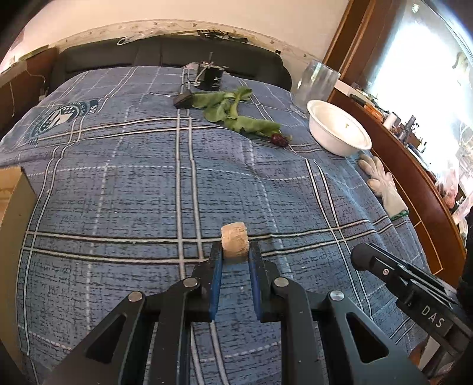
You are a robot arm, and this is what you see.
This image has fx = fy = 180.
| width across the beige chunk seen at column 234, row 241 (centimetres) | 1.8 |
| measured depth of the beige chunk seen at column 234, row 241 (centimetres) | 11.5 |
